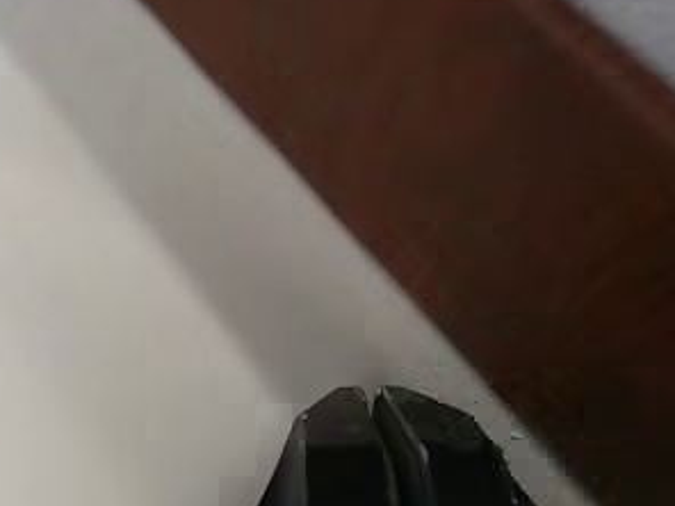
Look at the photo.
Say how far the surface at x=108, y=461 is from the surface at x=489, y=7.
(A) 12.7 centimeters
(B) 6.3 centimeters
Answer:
B
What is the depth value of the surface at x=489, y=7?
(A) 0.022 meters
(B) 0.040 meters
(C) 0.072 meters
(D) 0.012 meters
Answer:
C
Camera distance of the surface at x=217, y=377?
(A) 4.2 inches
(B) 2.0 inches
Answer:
A
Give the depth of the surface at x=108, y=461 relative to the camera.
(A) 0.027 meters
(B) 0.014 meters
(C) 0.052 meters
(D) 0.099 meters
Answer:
D
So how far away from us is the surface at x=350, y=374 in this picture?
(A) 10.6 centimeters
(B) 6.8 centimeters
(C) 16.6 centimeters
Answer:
A
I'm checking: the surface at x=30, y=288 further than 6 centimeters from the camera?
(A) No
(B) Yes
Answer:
B
